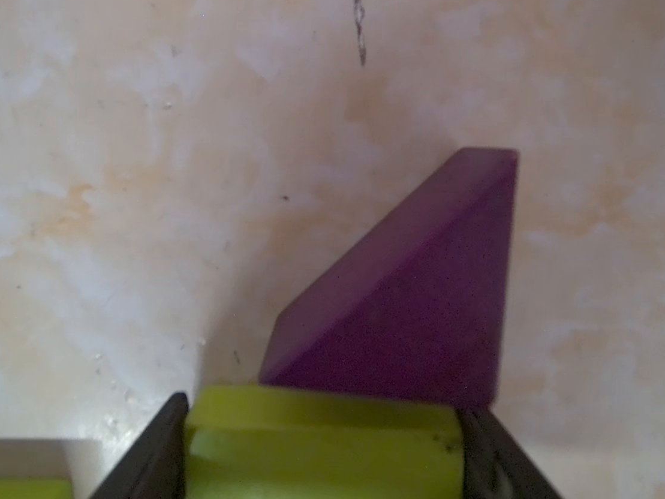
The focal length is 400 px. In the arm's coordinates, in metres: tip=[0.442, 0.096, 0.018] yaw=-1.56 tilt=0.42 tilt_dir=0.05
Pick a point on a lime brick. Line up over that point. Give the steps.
Lime brick: at (322, 479)
Where the gripper would land: (310, 422)
Offset right in the picture ≈ 0.003 m
Offset up in the picture ≈ -0.006 m
Picture right, in the arm's axes = (cos(yaw), sin(yaw)) = (cos(-1.56), sin(-1.56)) = (0.011, -1.000)
Picture up, in the arm's axes = (-sin(yaw), cos(yaw)) = (1.000, 0.011)
Move = offset right · picture right + offset up · picture up = 0.003 · (0.011, -1.000) + (-0.006) · (1.000, 0.011) = (-0.006, -0.003) m
New position = tip + move = (0.442, 0.096) + (-0.006, -0.003) = (0.436, 0.093) m
Length of the move = √((-0.006)² + (-0.003)²) = 0.007 m
Already lined up (within 0.02 m)? 0.007 < 0.02, so yes
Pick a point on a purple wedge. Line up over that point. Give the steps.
Purple wedge: at (409, 300)
Where the gripper would land: (310, 422)
Offset right in the picture ≈ 0.017 m
Offset up in the picture ≈ 0.035 m
Picture right, in the arm's axes = (cos(yaw), sin(yaw)) = (cos(-1.56), sin(-1.56)) = (0.011, -1.000)
Picture up, in the arm's axes = (-sin(yaw), cos(yaw)) = (1.000, 0.011)
Move = offset right · picture right + offset up · picture up = 0.017 · (0.011, -1.000) + 0.035 · (1.000, 0.011) = (0.035, -0.017) m
New position = tip + move = (0.442, 0.096) + (0.035, -0.017) = (0.477, 0.079) m
Length of the move = √(0.035² + (-0.017)²) = 0.039 m
Already lined up (within 0.02 m)? 0.039 ≥ 0.02, so no
